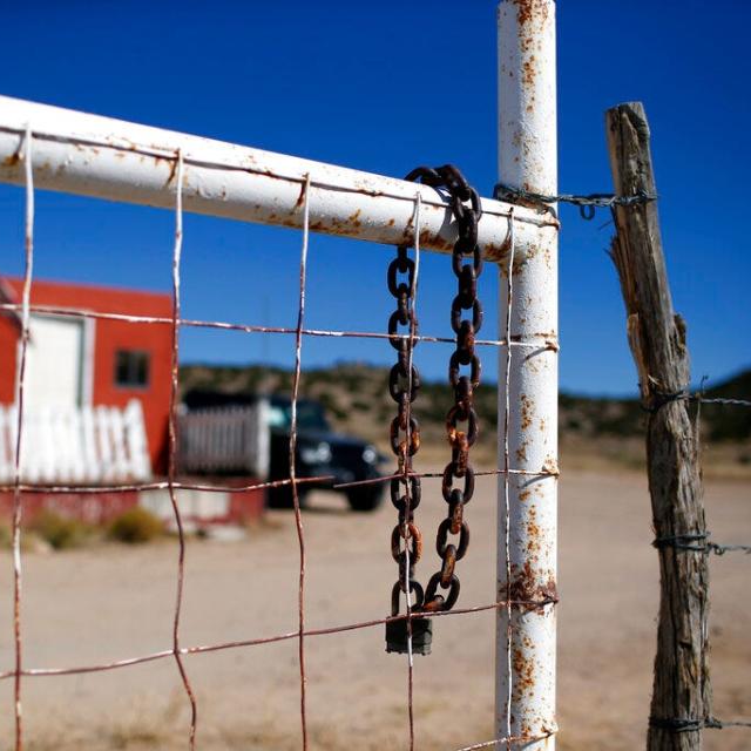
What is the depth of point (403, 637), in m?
2.027
